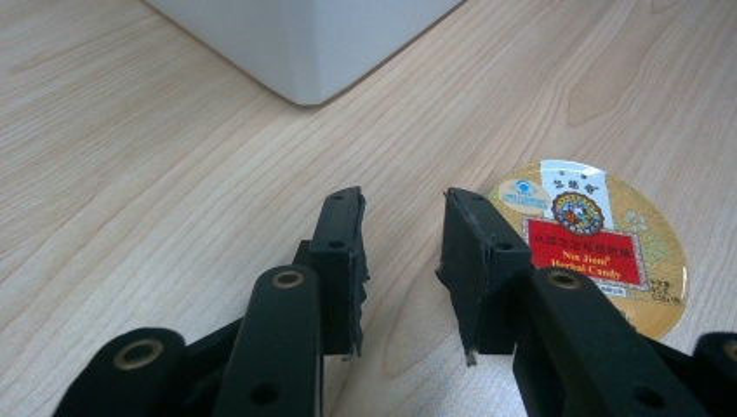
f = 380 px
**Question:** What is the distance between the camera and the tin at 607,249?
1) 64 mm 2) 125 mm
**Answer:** 2) 125 mm

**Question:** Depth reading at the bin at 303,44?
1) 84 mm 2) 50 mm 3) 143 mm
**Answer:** 3) 143 mm

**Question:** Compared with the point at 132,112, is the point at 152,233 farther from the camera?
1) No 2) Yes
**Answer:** 1) No

